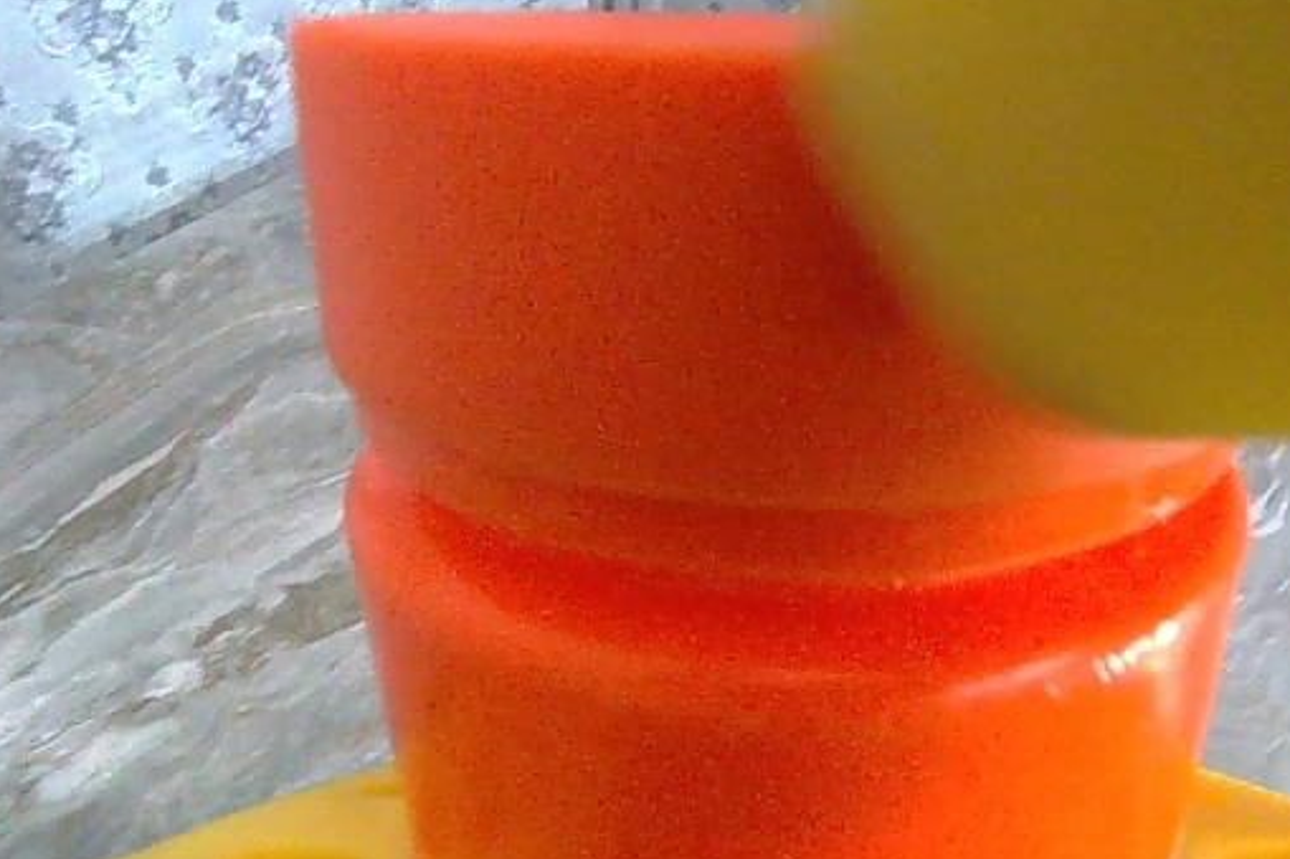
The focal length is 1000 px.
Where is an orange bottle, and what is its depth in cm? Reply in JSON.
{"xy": [797, 657], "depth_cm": 4.5}
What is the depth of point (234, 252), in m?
0.478
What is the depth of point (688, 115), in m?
0.038
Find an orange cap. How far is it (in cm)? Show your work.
Pixel: (604, 290)
Opposite edges: (755, 548), (763, 19)
Apparent size = √((763 - 755)² + (548 - 19)²) = 529 px
Physical size ≈ 2.3 cm
Depth = focal length × physical size / apparent size = 1000 × 2.3 / 529 = 4.3 cm
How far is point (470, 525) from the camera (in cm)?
5.1
